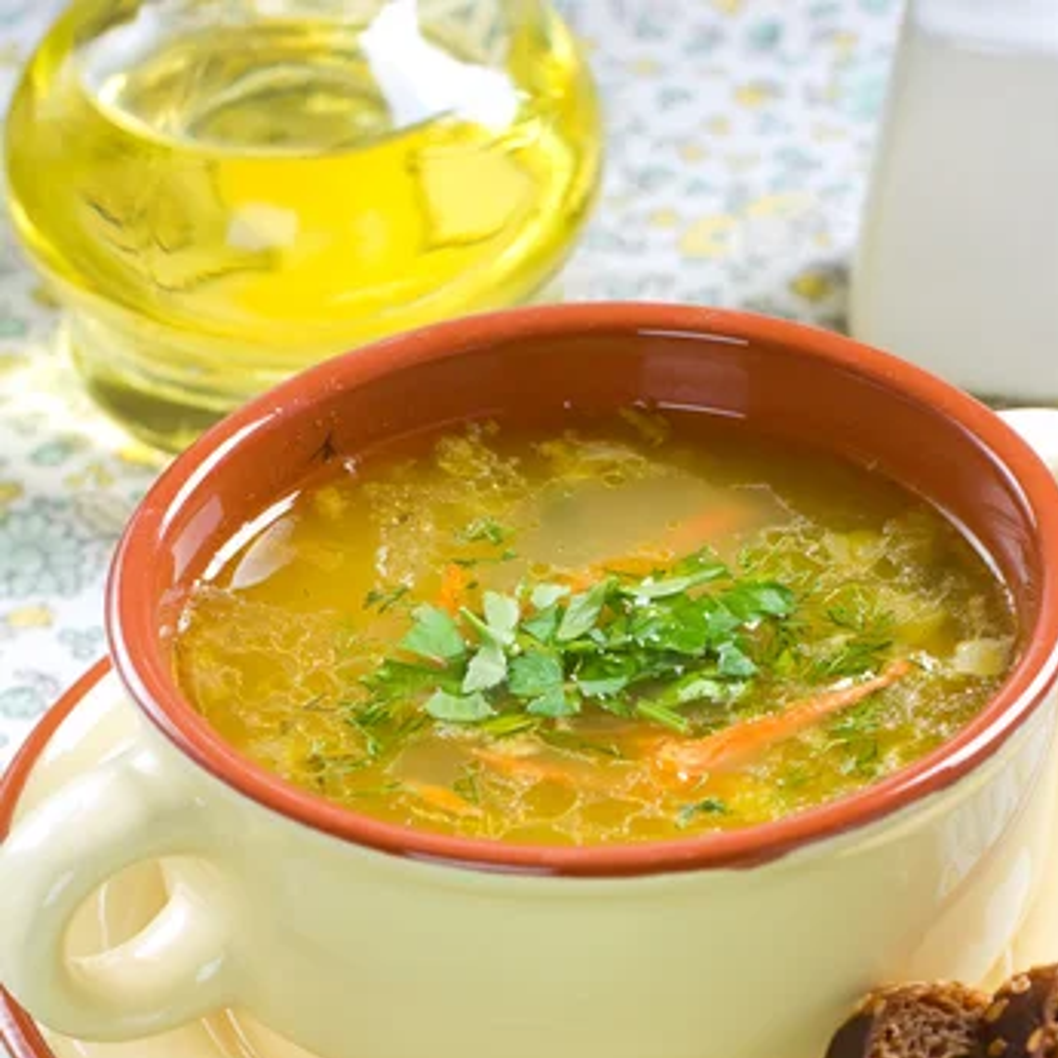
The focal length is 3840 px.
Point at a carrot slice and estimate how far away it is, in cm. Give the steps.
Location: (771, 728)
Endpoints: (663, 765), (909, 670)
Apparent size = √((909 − 663)² + (765 − 670)²) = 264 px
Actual size ≈ 3.5 cm
Depth = focal length × actual size / apparent size = 3840 × 3.5 / 264 = 50.9 cm
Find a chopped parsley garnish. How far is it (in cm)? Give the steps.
Location: (614, 648)
Endpoints: (363, 679), (890, 624)
Apparent size = √((890 − 363)² + (679 − 624)²) = 530 px
Actual size ≈ 7.2 cm
Depth = focal length × actual size / apparent size = 3840 × 7.2 / 530 = 52.2 cm
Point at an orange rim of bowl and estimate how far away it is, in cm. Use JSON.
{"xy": [660, 854], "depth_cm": 46.0}
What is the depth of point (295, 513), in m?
0.55
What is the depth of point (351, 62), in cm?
66.3
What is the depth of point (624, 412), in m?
0.56
